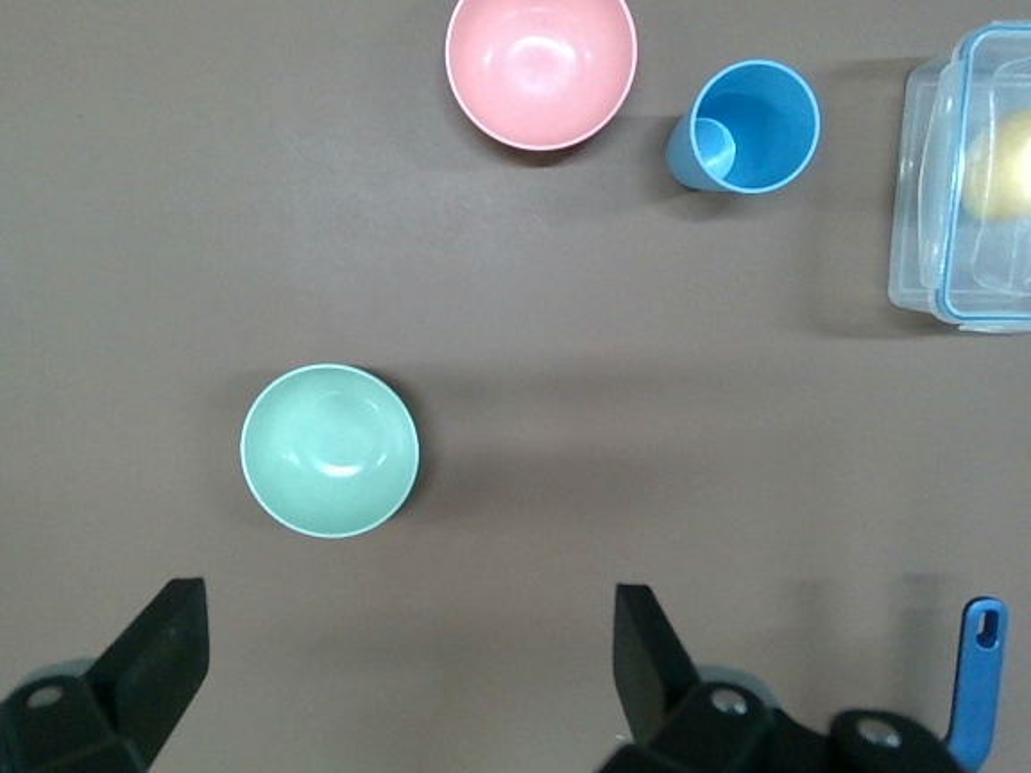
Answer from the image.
Side to side, the width of the green bowl at (328, 442) is about 0.135 meters.
The distance between the lens and the green bowl at (328, 442) is 0.564 meters.
